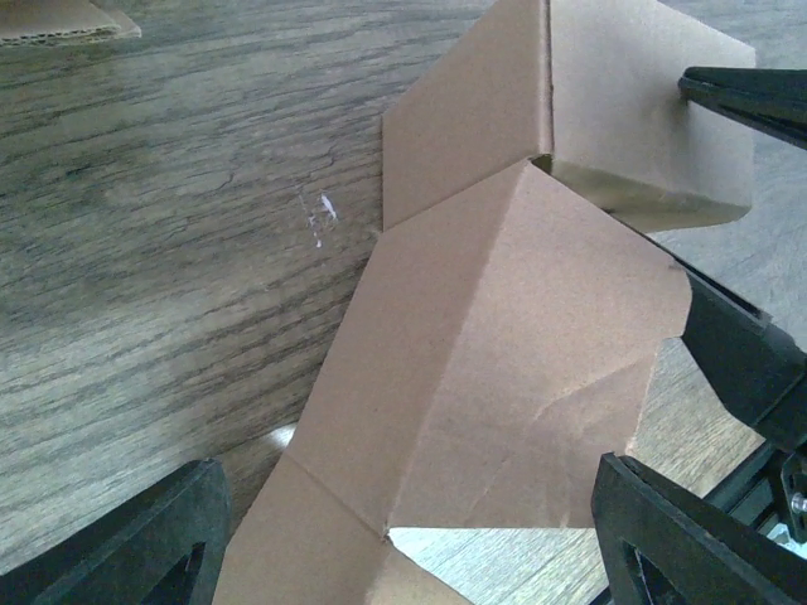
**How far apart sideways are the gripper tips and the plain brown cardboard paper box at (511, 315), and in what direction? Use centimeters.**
2.4 cm right

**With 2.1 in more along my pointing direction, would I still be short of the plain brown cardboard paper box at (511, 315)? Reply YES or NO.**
NO

